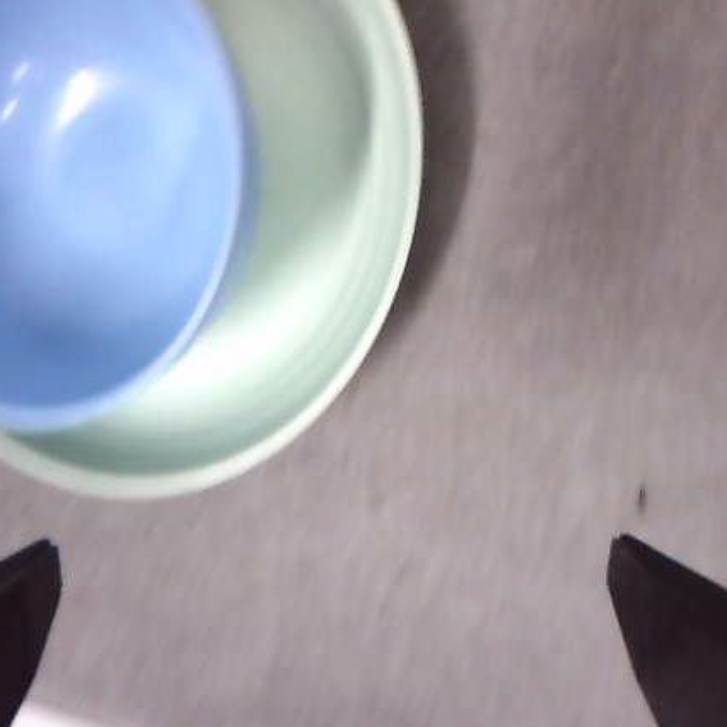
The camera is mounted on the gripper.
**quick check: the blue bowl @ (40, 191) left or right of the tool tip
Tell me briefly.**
My answer: left.

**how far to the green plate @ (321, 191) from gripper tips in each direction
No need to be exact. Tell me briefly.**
I'd say 0 inches left, 1 inch up and 6 inches forward.

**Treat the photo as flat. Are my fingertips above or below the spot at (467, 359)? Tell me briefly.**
In the photo, the fingertips are below the spot at (467, 359).

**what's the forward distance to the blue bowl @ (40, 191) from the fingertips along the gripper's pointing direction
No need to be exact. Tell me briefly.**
Around 7 inches to go.

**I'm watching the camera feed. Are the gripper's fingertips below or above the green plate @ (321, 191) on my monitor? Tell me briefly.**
The gripper's fingertips appear below the green plate @ (321, 191) in the 2D image.

